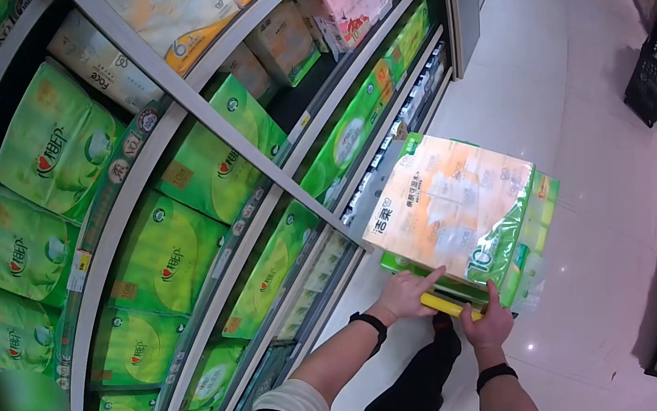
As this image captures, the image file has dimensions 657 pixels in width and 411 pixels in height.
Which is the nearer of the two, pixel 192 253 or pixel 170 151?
pixel 170 151

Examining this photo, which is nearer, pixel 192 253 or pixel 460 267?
pixel 460 267

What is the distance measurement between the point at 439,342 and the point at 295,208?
84.1cm

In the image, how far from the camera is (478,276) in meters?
0.47

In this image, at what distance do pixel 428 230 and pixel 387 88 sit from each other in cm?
75.9

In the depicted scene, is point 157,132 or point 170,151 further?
point 170,151

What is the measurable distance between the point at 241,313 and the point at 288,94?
73.1cm

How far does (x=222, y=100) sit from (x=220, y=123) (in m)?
0.08

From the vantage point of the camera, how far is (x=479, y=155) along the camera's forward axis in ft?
1.79

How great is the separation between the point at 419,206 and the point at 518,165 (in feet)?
0.76

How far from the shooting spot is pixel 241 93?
0.57 meters

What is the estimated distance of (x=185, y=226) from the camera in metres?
0.59

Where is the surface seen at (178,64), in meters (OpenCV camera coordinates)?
(-0.287, -0.255, 0.436)

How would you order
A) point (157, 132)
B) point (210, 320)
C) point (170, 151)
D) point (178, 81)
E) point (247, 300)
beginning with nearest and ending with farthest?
point (178, 81) → point (157, 132) → point (170, 151) → point (210, 320) → point (247, 300)

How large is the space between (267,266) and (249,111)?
1.623 feet

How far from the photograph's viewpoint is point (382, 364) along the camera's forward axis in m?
1.20

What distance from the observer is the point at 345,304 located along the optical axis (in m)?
1.37

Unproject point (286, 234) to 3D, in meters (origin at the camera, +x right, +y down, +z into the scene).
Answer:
(-0.136, 0.093, 0.928)

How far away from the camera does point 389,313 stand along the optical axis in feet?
1.66

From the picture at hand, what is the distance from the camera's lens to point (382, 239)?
0.59 m

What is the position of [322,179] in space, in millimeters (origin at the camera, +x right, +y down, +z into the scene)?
(-22, -86, 964)

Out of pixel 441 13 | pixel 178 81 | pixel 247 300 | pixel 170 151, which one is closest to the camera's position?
pixel 178 81

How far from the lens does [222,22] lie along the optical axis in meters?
0.47
